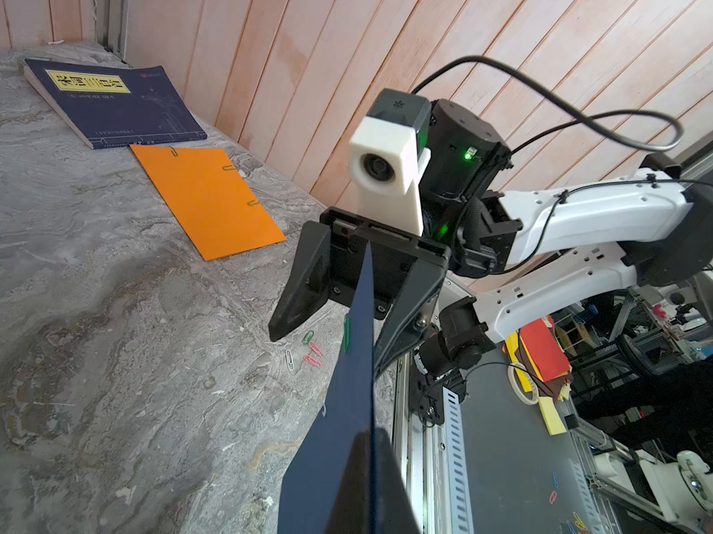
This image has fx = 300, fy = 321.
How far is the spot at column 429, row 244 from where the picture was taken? 216 mm
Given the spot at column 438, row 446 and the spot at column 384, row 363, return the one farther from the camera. the spot at column 438, row 446
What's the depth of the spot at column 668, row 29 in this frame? 452 mm
